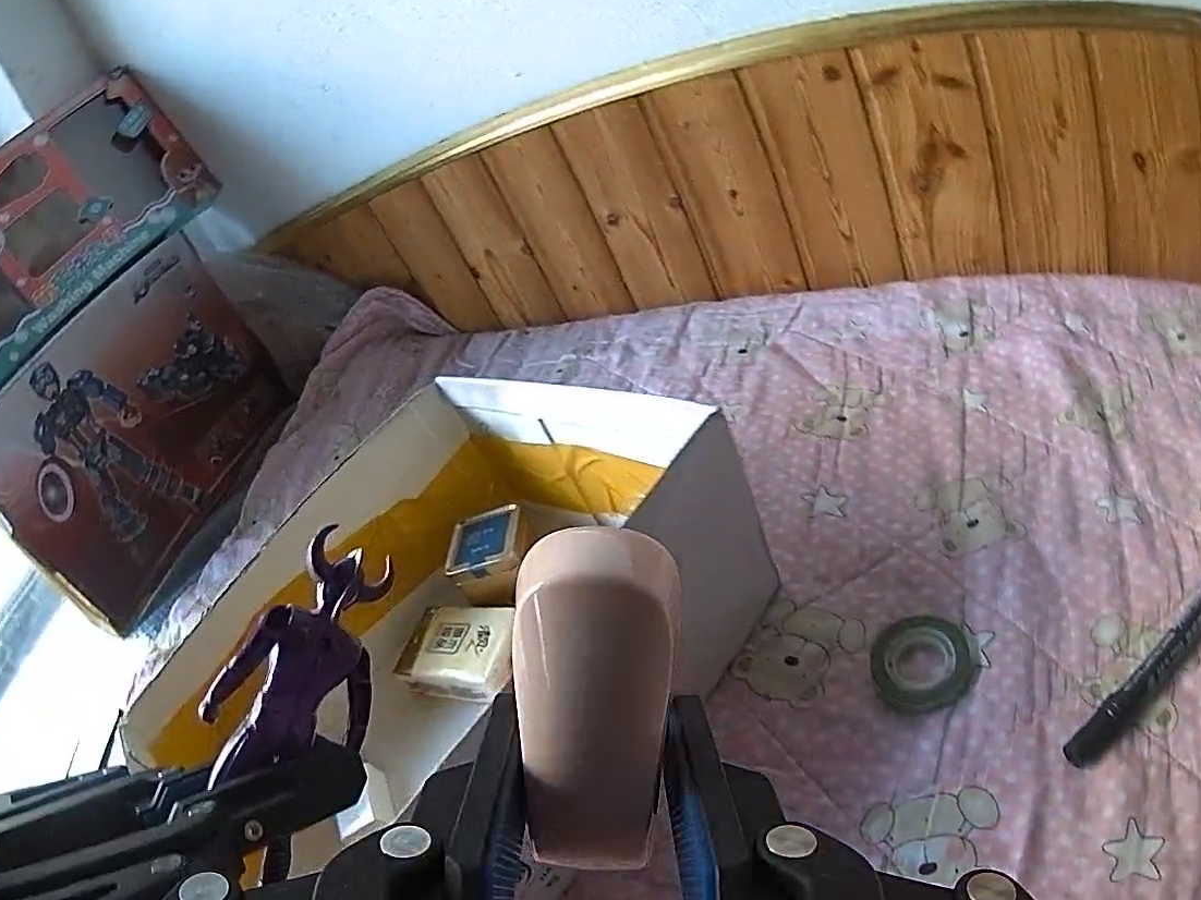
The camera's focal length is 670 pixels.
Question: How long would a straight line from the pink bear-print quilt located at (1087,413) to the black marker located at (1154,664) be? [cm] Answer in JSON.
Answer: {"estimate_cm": 18.1}

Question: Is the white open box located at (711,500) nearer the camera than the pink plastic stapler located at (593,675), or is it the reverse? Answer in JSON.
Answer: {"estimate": "pink plastic stapler"}

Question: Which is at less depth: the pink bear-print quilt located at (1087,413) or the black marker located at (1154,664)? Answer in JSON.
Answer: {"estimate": "black marker"}

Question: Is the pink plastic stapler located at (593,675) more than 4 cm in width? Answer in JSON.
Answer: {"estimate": false}

